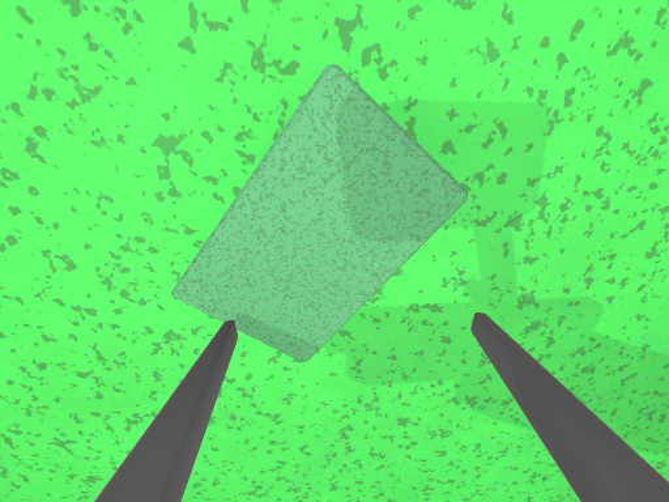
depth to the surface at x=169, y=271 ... 0.12 metres.
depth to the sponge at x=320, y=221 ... 0.09 metres.
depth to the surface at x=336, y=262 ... 0.10 metres.
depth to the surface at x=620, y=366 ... 0.17 metres.
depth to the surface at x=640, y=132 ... 0.11 metres.
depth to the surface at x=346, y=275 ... 0.10 metres.
